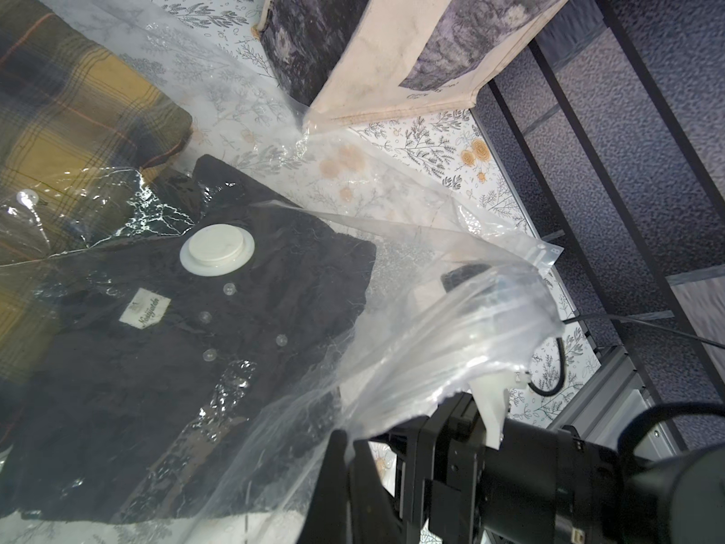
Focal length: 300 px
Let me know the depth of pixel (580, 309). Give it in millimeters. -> 605
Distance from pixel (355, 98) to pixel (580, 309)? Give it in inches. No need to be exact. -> 22
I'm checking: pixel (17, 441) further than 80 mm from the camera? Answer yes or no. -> Yes
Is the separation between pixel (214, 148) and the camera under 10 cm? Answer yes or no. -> No
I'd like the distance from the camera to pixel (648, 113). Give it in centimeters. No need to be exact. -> 45
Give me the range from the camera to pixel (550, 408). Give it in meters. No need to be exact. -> 0.46
